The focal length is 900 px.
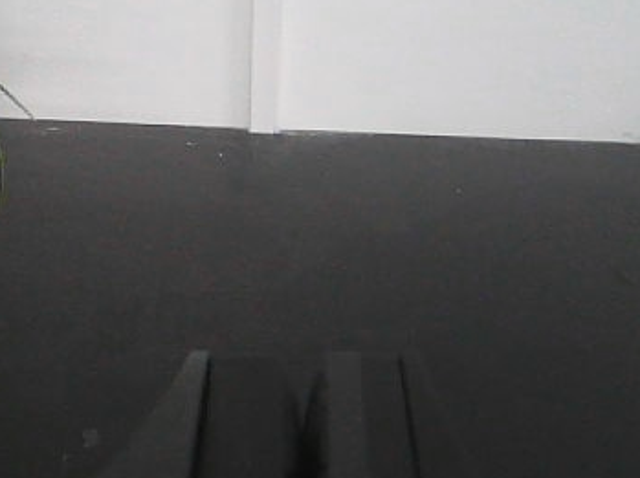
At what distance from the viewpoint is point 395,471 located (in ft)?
0.306

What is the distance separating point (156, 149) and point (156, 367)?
35.5cm

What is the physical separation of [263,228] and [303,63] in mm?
250

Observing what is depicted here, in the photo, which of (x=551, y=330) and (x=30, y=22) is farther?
(x=30, y=22)

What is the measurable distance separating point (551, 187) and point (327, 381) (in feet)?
2.222

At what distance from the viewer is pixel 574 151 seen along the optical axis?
0.852 m

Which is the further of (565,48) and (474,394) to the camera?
(565,48)

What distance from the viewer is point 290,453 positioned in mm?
99

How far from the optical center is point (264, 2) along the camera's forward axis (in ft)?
2.654

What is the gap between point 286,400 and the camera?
0.357ft

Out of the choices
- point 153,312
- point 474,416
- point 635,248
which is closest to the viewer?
point 474,416

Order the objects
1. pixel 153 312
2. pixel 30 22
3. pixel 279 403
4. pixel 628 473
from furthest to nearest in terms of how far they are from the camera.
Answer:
pixel 30 22 > pixel 153 312 > pixel 628 473 > pixel 279 403

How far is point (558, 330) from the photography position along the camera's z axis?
530mm

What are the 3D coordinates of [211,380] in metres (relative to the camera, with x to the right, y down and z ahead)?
(-0.013, 0.017, 0.111)

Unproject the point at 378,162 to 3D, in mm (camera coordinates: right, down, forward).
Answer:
(52, -68, 794)

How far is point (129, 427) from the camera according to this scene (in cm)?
42.1

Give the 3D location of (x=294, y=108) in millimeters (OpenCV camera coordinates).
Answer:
(-24, -124, 857)

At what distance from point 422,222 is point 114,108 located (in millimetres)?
336

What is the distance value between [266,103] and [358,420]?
2.501 feet

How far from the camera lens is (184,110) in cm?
84.8

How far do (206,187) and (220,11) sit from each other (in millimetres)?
193

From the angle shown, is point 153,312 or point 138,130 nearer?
point 153,312

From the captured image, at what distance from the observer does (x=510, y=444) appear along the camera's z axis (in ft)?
1.405
